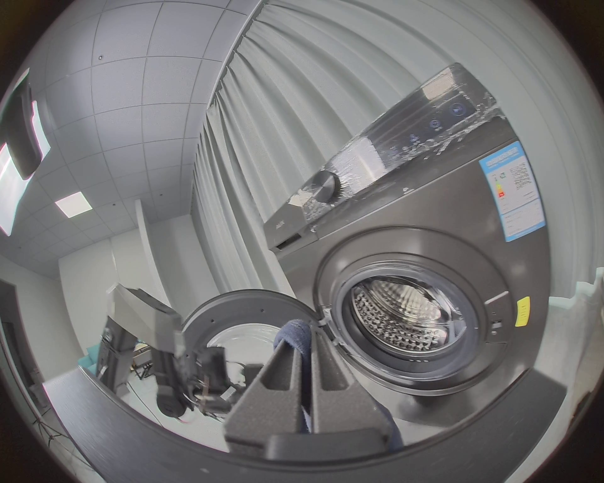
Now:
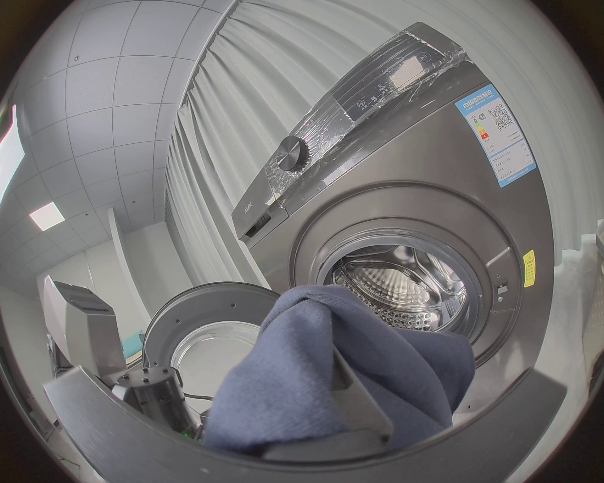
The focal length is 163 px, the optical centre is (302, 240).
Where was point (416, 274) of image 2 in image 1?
[429, 293]
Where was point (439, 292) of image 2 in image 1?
[449, 312]
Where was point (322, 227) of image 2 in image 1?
[347, 252]
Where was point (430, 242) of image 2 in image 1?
[438, 279]
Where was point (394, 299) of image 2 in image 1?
[407, 312]
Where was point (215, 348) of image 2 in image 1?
[244, 346]
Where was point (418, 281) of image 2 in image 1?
[431, 299]
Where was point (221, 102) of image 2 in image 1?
[250, 106]
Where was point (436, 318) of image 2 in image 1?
[443, 335]
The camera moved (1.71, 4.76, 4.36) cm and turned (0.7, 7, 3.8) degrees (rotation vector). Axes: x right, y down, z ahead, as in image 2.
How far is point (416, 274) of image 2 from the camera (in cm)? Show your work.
Match in image 1: (429, 293)
Lens distortion: too large to triangulate
Depth by eye ≈ 47.0 cm
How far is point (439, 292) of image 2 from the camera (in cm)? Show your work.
Match in image 1: (449, 312)
Lens distortion: too large to triangulate
Depth by eye ≈ 44.1 cm
